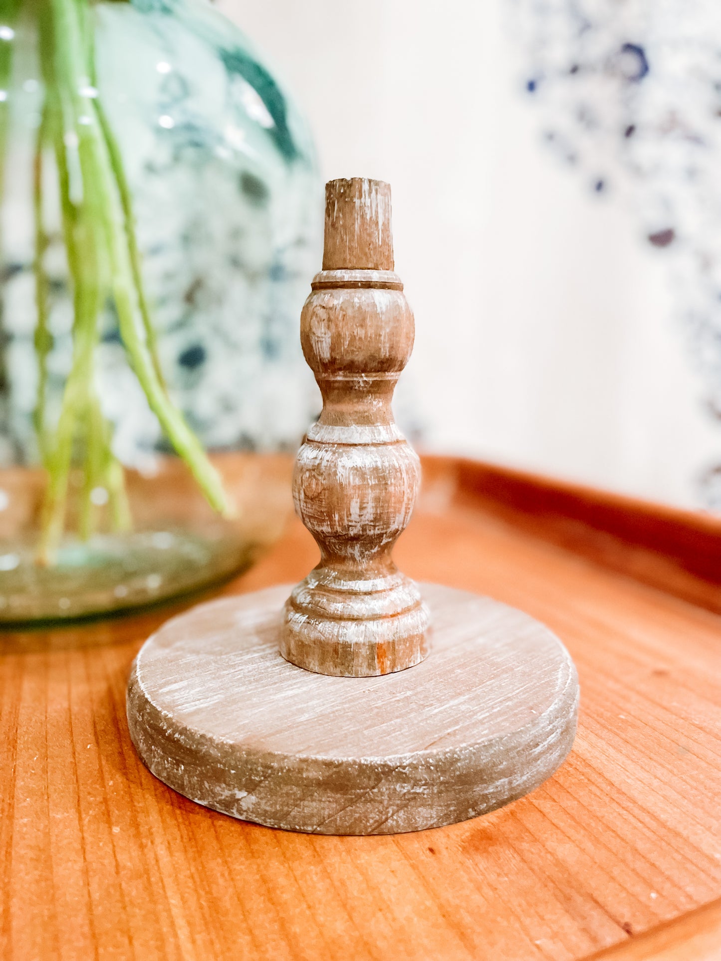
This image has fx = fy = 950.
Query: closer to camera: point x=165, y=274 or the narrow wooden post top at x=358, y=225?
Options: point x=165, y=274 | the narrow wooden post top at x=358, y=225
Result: the narrow wooden post top at x=358, y=225
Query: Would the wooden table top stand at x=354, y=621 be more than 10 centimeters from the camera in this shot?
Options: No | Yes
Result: Yes
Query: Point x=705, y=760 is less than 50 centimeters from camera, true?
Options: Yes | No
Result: Yes
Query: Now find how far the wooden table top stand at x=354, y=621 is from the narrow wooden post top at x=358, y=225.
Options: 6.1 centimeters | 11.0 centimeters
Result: 11.0 centimeters
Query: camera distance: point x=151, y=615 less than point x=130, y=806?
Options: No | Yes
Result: No
